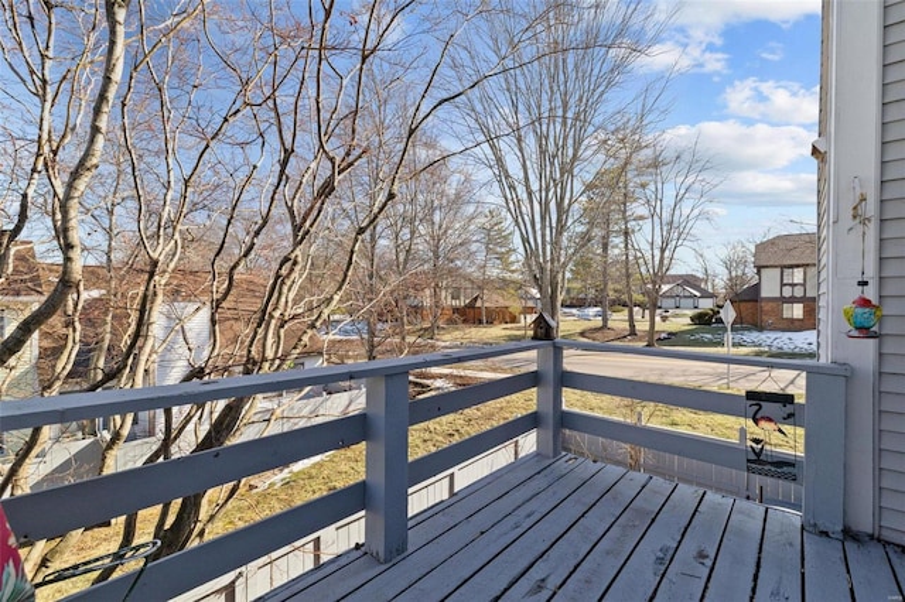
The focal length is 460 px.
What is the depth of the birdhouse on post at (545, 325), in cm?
308.4
